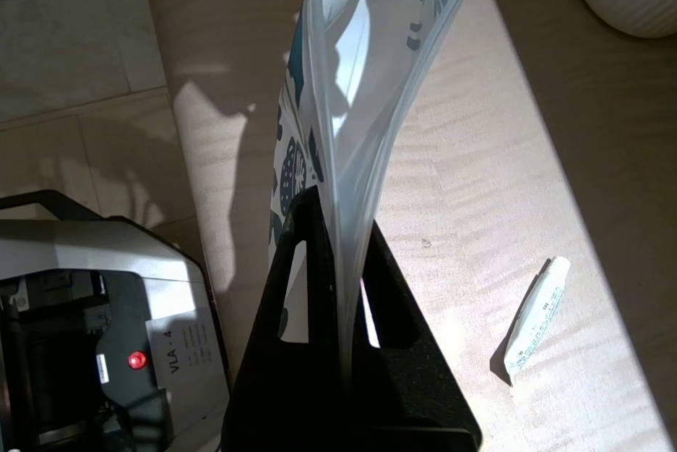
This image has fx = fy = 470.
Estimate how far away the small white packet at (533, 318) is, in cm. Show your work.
Real size ≈ 7.0 cm
Edge pixels: (507, 373), (563, 258)
Apparent size = √((563 − 507)² + (373 − 258)²) = 128 px
Depth = focal length × real size ÷ apparent size = 470 × 7.0 ÷ 128 = 25.7 cm
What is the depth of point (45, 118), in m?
1.040
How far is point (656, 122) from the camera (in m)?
0.289
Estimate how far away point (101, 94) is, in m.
1.075
